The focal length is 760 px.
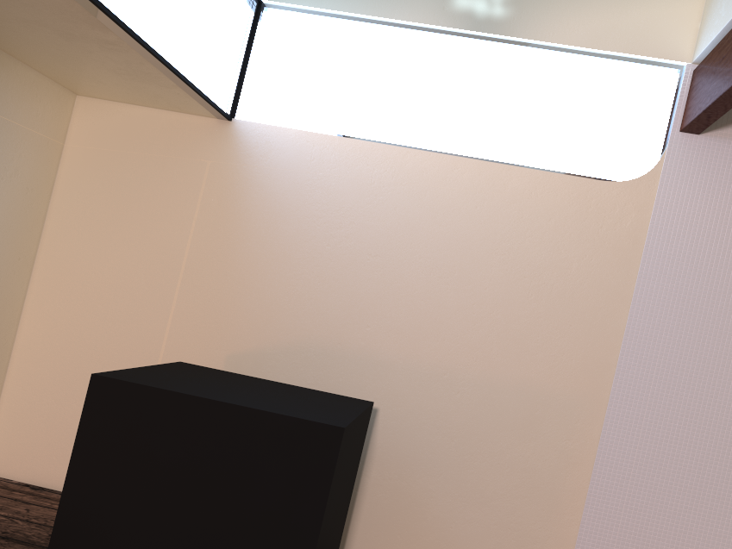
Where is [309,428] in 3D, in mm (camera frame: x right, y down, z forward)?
(-180, 496, 2446)

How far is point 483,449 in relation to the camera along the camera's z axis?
3.47 metres

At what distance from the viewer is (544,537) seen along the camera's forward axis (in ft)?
11.2

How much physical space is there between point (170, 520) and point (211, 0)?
2.16 m

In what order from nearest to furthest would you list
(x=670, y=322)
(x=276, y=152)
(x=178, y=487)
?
(x=178, y=487), (x=670, y=322), (x=276, y=152)

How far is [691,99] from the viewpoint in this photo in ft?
11.0

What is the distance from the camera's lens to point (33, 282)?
12.4 feet

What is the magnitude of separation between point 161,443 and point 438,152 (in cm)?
187

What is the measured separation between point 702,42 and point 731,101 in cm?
57

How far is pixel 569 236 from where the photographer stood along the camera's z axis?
3.47m

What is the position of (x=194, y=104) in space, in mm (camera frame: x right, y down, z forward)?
(-785, -777, 3534)

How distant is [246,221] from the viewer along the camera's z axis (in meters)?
3.67

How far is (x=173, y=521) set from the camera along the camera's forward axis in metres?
2.49

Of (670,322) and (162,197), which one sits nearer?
(670,322)

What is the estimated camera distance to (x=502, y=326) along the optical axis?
3.48m

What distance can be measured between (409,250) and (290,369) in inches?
31.1

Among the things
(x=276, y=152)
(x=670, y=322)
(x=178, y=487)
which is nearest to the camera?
(x=178, y=487)

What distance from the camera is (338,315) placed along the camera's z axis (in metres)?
3.58

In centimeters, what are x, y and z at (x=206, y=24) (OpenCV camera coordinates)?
(-69, -108, 334)

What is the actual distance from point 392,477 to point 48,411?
67.1 inches

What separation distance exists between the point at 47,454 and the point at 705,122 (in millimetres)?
3396

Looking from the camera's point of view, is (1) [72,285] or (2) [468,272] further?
(1) [72,285]
